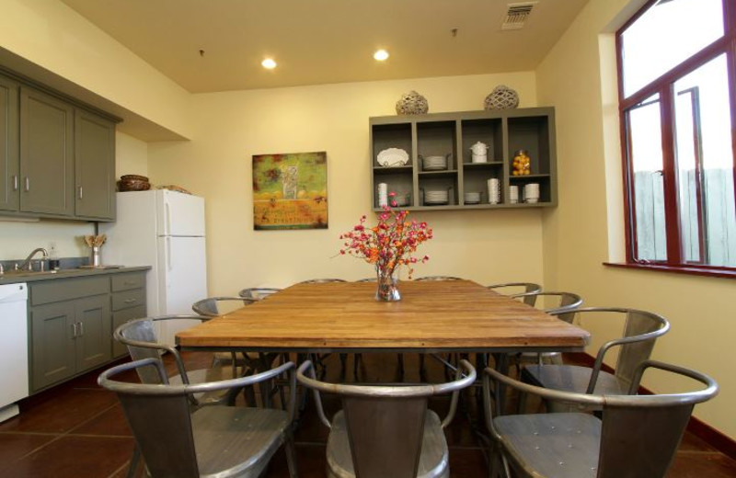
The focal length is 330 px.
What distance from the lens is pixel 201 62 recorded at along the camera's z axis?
3.50 meters

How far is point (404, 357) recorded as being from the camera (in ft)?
10.4

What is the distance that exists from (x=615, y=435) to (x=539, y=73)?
4008 mm

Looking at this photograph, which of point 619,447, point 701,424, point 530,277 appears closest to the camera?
point 619,447

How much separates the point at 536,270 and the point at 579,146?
1437 mm

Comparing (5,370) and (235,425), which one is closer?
(235,425)

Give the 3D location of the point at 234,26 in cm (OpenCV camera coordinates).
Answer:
(-121, -192, 296)

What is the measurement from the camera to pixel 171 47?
322cm

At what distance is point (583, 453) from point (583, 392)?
54cm

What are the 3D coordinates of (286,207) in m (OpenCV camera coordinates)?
(-1.00, -0.39, 4.02)

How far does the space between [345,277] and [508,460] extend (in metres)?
2.97

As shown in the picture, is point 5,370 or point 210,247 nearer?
point 5,370

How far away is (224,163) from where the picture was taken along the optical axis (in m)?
4.13

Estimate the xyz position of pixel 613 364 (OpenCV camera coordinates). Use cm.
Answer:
(199, 102, 267)

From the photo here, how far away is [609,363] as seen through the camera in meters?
2.72

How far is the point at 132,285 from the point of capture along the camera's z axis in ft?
10.5

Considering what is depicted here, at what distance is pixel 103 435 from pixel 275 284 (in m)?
2.18

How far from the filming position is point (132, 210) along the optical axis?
11.2ft

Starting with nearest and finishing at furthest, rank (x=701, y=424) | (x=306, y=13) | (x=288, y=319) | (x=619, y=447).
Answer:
(x=619, y=447)
(x=288, y=319)
(x=701, y=424)
(x=306, y=13)

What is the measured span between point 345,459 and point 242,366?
112 cm

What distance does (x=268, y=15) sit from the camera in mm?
2830

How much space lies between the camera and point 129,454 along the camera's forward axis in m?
1.82
